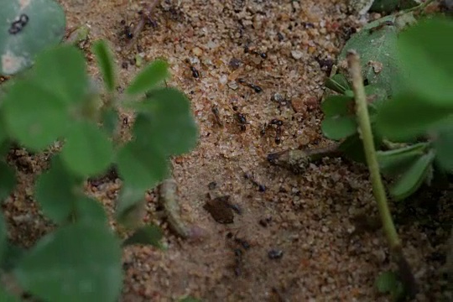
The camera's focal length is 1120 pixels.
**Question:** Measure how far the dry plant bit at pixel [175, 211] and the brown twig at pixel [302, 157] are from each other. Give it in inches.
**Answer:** around 1.5 inches

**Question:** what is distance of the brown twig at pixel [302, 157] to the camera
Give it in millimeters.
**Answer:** around 296 millimeters

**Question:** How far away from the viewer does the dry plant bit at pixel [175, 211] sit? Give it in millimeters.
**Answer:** around 283 millimeters

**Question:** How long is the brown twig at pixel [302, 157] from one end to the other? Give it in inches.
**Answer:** around 0.8 inches

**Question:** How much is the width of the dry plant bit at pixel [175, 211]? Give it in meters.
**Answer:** around 0.004 meters

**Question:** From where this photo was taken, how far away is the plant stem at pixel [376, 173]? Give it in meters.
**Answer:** around 0.268 meters

